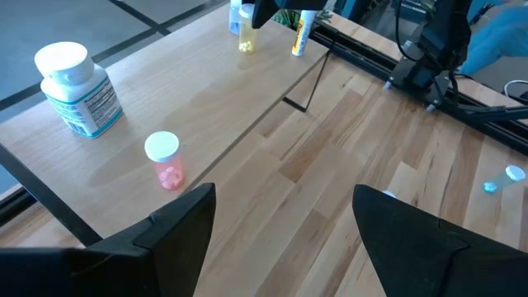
**Question:** Rotating the picture 90 degrees counterclockwise, which would sit farther right, the large white labelled bottle at pixel <76, 85> or the pink vial?
**Answer:** the pink vial

**Question:** On a slide of this picture viewed from its printed side, which way from the large white labelled bottle at pixel <76, 85> is the pink vial, left or right?
**Answer:** right

**Question:** If the frame were rotated by two half-turns, where would the pink vial sit relative to the large white labelled bottle at pixel <76, 85>, left or right?
**Answer:** right

